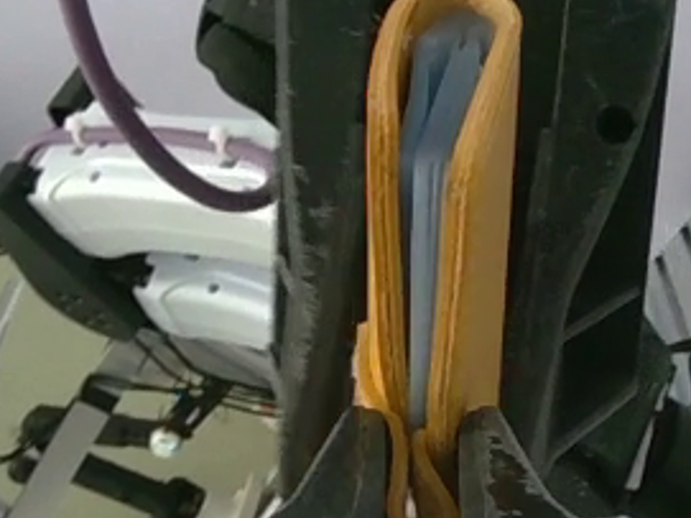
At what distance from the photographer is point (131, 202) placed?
494 millimetres

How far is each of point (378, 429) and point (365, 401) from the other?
1.5 cm

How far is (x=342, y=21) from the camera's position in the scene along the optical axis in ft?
0.756

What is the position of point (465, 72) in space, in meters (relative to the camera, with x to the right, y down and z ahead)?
(0.016, -0.025, 0.150)

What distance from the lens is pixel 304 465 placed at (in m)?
0.189

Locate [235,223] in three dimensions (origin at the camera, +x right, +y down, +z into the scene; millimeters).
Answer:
(-45, -15, 474)

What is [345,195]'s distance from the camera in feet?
0.710

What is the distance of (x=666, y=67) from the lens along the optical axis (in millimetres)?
226

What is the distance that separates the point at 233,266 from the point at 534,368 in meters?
0.368

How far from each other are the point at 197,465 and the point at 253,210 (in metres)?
1.136

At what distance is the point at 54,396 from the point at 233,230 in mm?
458

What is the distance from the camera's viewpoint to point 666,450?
508 mm

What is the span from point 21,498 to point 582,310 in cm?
74.3

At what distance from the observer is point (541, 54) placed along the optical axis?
0.223 metres

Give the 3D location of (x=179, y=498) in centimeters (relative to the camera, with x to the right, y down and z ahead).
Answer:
(-22.1, 32.5, 150.1)

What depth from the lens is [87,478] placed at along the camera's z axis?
4.806ft

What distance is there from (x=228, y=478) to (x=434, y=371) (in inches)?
57.06

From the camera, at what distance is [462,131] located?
5.69 inches
